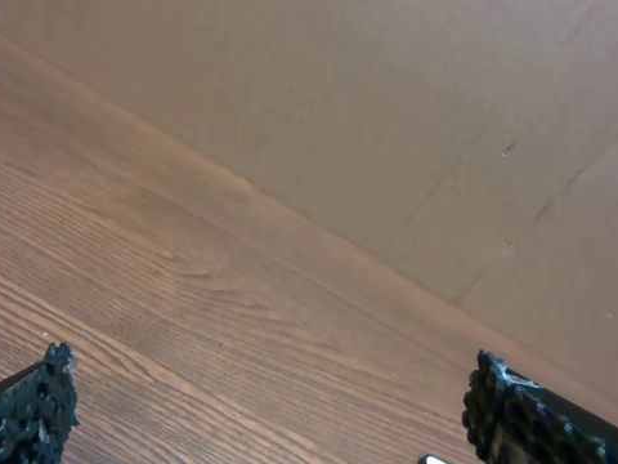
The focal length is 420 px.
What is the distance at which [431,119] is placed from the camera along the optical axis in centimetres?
57.3

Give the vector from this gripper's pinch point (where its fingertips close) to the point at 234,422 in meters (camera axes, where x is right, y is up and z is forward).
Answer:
(-0.043, -0.097, 0.189)

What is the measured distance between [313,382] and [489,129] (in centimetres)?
41.4

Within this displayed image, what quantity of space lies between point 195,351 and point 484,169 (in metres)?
0.467

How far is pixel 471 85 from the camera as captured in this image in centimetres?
55.3

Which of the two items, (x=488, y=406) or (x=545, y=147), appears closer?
(x=488, y=406)

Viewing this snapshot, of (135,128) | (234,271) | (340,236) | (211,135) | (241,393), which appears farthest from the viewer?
(340,236)

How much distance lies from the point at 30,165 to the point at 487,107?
1.768 feet

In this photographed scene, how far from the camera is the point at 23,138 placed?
403 mm

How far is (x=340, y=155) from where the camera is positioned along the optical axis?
0.603m

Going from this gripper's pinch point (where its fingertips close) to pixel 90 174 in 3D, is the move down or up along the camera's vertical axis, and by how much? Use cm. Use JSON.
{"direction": "up", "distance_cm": 9.4}

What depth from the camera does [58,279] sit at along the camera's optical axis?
294mm

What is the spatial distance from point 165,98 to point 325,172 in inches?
9.99

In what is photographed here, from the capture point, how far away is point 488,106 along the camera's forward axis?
56.1 cm

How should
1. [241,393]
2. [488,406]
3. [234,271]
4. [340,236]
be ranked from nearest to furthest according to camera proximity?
[488,406], [241,393], [234,271], [340,236]

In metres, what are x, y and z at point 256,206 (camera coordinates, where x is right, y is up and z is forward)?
(-0.072, 0.034, 0.571)

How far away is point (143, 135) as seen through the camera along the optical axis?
0.552m

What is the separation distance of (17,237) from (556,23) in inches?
24.20

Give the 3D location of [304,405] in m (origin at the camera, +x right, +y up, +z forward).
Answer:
(-0.004, -0.138, 0.333)

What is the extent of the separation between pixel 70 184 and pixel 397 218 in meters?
0.438

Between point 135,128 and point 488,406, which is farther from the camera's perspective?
point 135,128

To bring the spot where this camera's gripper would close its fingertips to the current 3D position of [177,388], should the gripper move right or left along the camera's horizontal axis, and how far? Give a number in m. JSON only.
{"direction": "left", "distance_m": 0.082}

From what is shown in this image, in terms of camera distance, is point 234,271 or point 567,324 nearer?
point 234,271

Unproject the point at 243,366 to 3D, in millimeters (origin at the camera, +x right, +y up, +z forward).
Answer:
(-52, -107, 330)

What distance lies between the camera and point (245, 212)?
0.540m

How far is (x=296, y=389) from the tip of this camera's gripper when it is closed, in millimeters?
265

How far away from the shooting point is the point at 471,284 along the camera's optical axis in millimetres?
668
